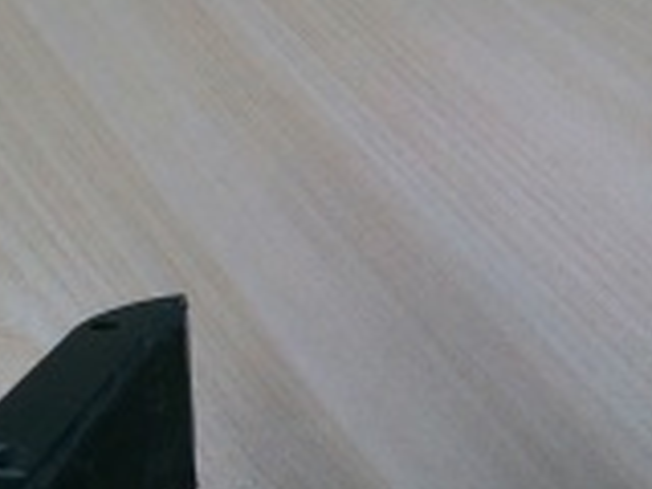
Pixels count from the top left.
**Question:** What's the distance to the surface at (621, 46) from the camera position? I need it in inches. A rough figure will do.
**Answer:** Approx. 7 in

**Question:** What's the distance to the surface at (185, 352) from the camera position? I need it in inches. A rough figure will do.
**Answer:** Approx. 4 in

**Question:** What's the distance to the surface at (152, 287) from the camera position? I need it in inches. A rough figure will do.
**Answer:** Approx. 6 in

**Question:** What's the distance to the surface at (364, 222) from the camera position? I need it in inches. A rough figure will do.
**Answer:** Approx. 6 in

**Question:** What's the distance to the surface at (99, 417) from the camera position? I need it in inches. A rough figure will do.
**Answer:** Approx. 3 in

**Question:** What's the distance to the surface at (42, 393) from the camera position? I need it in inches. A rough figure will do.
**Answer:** Approx. 3 in

